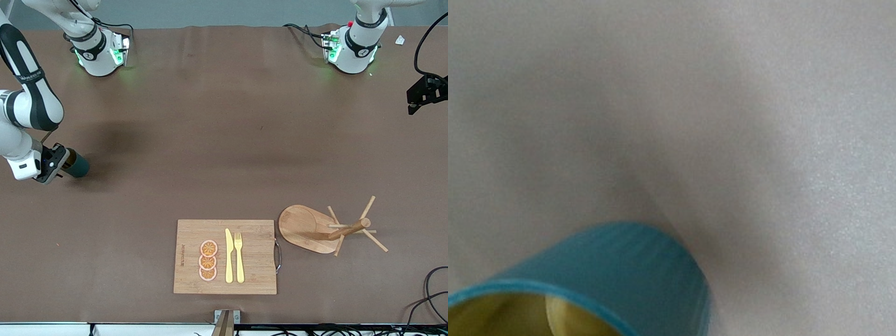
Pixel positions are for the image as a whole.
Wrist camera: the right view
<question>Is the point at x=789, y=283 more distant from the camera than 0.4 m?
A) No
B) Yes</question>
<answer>A)</answer>
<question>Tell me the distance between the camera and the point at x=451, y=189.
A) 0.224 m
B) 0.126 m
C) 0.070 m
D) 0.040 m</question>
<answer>A)</answer>
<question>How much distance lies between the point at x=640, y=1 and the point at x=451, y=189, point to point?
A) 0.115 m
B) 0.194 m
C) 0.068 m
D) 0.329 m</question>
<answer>A)</answer>
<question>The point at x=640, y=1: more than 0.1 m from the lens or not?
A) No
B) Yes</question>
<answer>B)</answer>
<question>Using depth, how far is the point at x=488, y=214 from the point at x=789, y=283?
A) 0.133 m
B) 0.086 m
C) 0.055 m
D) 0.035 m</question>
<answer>A)</answer>
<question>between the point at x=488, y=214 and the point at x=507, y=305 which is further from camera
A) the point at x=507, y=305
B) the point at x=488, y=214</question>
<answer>B)</answer>
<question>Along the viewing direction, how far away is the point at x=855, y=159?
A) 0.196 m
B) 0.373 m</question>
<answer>A)</answer>
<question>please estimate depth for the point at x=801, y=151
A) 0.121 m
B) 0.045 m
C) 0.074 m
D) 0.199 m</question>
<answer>D)</answer>
